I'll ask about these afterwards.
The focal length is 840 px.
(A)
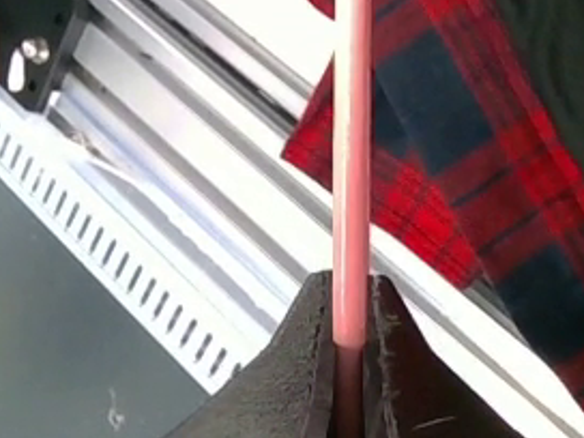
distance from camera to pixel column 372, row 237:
13.9 in
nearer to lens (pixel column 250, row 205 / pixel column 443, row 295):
pixel column 443, row 295
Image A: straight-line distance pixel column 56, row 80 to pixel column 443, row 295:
9.9 in
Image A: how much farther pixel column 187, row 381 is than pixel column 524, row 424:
3.9 in
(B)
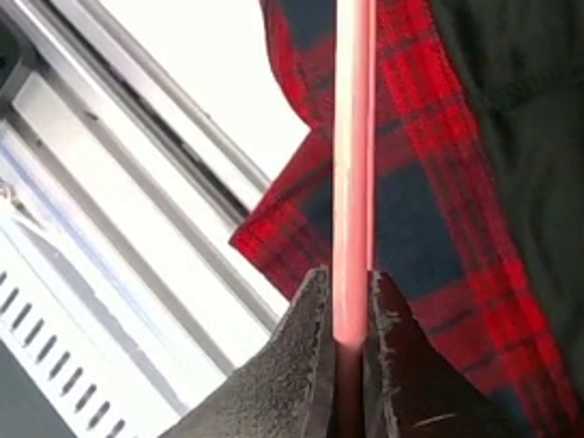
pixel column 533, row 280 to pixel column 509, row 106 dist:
2.1 in
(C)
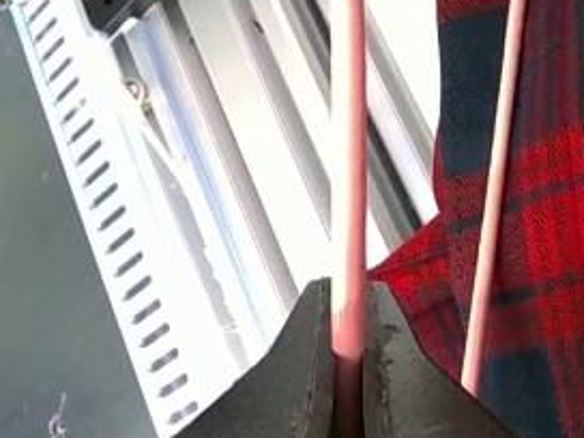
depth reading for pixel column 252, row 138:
13.0 in
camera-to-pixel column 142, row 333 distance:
13.7 in
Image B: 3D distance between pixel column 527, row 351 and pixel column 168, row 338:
7.3 in
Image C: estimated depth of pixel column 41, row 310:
15.5 in
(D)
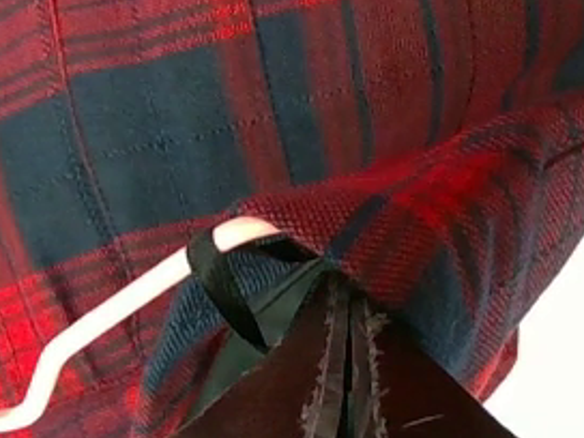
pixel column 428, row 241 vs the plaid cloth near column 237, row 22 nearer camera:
pixel column 428, row 241
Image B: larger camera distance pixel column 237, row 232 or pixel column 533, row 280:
pixel column 237, row 232
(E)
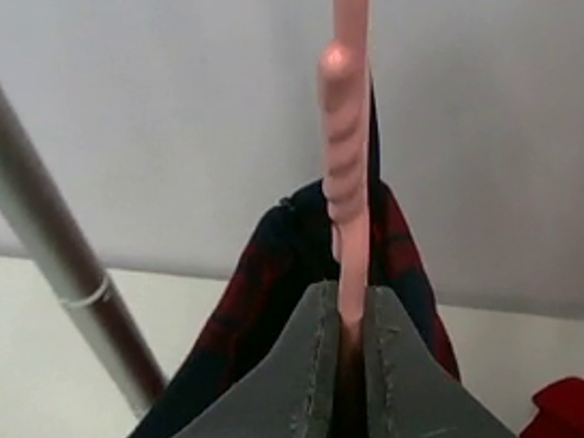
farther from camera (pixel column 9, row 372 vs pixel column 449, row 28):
pixel column 9, row 372
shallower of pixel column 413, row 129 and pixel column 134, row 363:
pixel column 134, row 363
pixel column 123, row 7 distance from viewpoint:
19.0 in
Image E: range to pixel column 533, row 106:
18.1 in
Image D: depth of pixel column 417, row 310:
4.9 in
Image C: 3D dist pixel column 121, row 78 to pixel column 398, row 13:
5.3 in
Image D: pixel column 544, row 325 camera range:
10.0 in
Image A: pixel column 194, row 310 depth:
16.3 in
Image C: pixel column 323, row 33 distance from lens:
12.3 in
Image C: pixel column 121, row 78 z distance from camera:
14.6 in
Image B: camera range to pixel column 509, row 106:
9.3 in
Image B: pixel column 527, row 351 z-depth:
10.1 in
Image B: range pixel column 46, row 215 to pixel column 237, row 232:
5.4 in
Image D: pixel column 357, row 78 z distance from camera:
7.6 in
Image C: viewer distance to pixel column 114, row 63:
14.8 in
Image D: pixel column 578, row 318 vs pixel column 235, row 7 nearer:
pixel column 235, row 7
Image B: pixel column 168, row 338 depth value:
15.3 in
